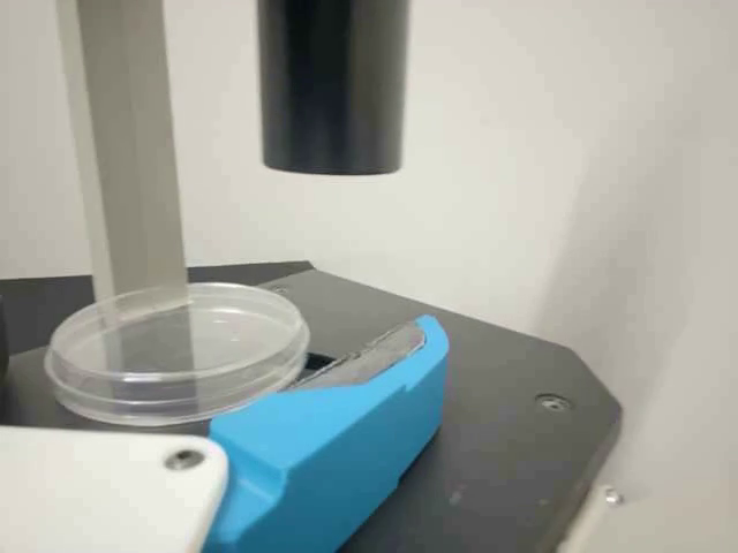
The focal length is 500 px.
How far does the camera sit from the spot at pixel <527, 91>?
30.9 centimeters.
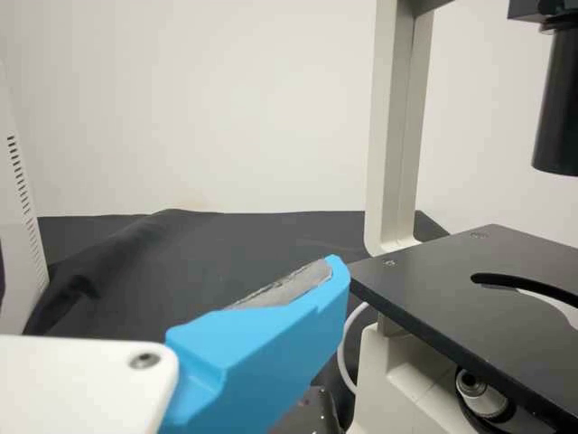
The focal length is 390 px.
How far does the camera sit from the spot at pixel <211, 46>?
80.8 centimeters.
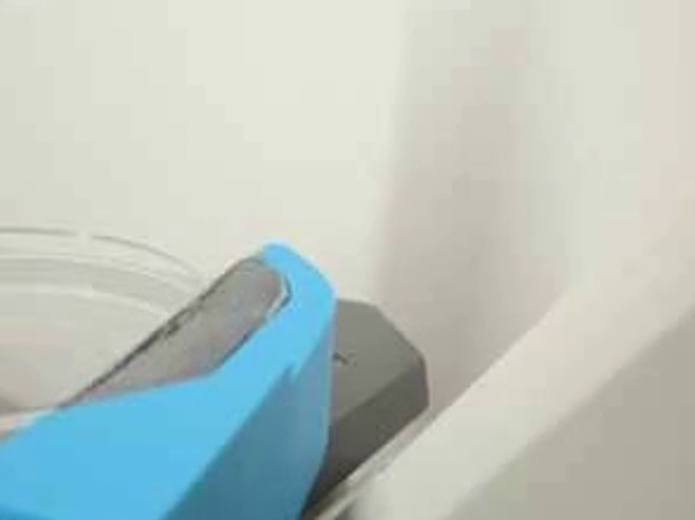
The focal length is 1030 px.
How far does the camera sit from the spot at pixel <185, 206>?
44.7 centimeters.
